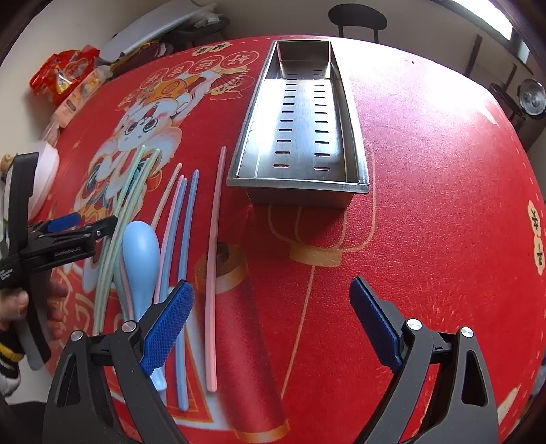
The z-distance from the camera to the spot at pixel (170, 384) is 130mm.
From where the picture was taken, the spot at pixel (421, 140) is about 177mm away.
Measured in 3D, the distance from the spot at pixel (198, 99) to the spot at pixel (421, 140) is 301mm.
